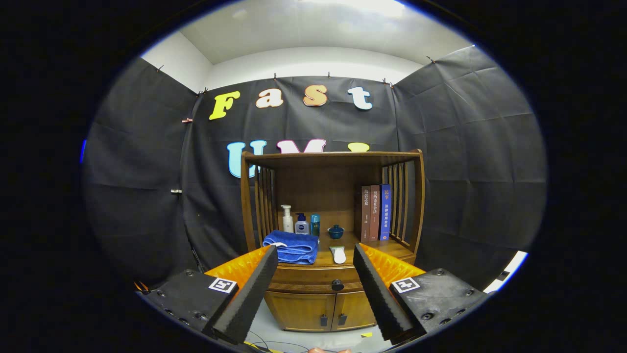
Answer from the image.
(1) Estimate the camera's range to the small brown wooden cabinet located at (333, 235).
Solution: 66.7 cm
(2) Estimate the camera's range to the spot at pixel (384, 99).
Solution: 119.4 cm
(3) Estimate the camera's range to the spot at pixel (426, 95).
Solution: 85.9 cm
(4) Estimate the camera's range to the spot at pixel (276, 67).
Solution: 120.4 cm
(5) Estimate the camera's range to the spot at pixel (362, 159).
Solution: 51.3 cm
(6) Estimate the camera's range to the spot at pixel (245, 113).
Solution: 111.8 cm
